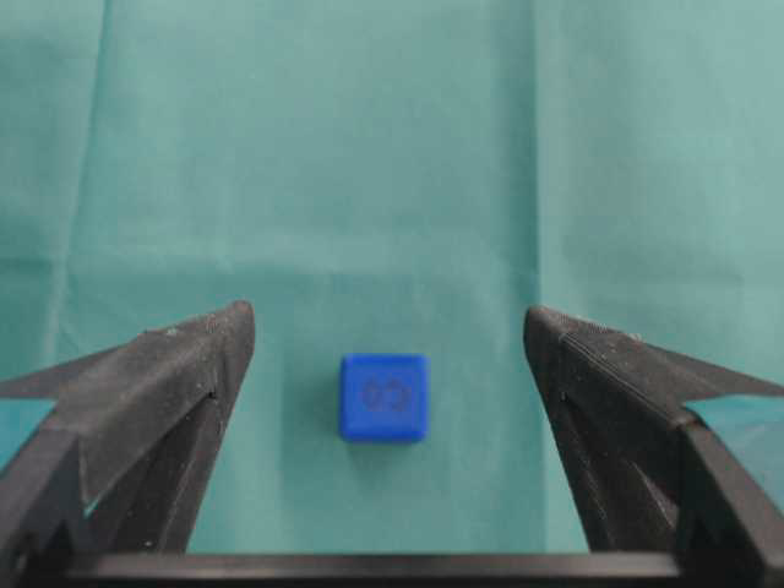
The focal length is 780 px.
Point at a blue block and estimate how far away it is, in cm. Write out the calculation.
Location: (386, 397)
Edges: (338, 398), (429, 398)
Span in pixels = 429 - 338 = 91 px
Physical span ≈ 4.1 cm
Distance = focal length * physical span / span in pixels = 780 * 4.1 / 91 = 35.1 cm
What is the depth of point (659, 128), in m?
0.427
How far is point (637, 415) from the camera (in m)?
0.109
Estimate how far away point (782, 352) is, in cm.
40.0
